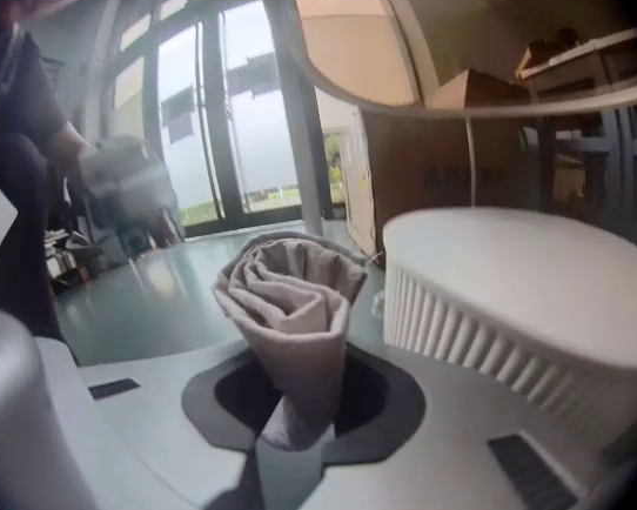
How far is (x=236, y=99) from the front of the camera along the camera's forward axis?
112.9cm

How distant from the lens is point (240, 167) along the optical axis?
1.37 metres

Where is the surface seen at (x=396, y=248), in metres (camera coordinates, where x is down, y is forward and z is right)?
(-0.006, 0.180, 0.082)

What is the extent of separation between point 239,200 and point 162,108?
54.05 inches

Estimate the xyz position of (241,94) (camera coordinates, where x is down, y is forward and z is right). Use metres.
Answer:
(-1.377, 1.115, -0.644)

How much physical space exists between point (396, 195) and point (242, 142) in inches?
56.06

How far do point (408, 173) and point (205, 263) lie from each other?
3.171 ft

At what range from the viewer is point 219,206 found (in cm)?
146.8

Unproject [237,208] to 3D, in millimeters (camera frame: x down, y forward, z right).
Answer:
(-416, 1478, -723)

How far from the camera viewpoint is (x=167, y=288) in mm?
597

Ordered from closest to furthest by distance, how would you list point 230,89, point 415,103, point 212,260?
point 415,103 < point 212,260 < point 230,89

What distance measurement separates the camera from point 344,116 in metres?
1.24

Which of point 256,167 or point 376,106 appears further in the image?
point 256,167

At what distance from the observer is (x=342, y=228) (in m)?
1.13

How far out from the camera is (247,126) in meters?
1.23

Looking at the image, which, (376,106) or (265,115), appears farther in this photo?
(265,115)

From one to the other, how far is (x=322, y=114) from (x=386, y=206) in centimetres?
125.9

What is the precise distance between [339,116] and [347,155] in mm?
911

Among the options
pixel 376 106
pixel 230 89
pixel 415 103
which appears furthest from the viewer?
pixel 230 89

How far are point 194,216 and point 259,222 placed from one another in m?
0.70

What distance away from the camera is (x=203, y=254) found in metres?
1.00

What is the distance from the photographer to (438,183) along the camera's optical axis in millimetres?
472
